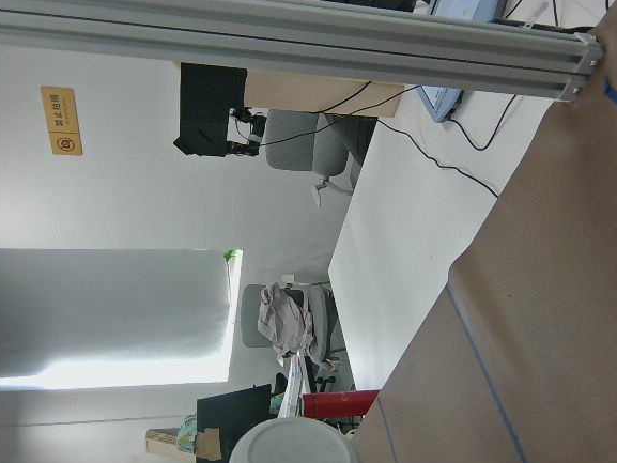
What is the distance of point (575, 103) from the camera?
0.558 metres

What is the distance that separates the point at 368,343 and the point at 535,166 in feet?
3.040

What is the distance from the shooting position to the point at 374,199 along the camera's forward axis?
142.2 cm

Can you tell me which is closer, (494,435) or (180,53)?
(180,53)

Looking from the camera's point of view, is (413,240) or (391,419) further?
(413,240)

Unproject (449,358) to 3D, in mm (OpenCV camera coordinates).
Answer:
(233, 210, 818)

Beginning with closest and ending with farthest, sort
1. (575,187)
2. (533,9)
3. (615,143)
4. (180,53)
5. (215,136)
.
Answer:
(180,53), (615,143), (575,187), (533,9), (215,136)

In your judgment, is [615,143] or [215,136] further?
[215,136]

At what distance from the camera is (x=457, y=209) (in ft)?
3.276

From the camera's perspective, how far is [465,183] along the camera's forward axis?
96.9cm

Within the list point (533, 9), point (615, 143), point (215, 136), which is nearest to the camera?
point (615, 143)

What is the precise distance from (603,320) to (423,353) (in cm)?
41.7

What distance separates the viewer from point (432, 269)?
3.581ft

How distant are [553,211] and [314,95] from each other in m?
0.758

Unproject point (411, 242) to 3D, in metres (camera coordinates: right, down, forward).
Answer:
(0.248, 0.026, 1.198)

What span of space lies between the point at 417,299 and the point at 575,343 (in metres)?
0.602

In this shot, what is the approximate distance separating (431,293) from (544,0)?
60.0 centimetres

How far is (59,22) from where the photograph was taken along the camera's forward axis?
412 millimetres

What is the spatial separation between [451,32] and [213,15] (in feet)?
0.736

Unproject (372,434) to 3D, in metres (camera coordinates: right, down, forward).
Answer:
(0.148, 0.469, 1.139)

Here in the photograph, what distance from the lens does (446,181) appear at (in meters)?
1.042

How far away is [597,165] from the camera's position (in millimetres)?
533

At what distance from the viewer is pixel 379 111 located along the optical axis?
50.23 inches
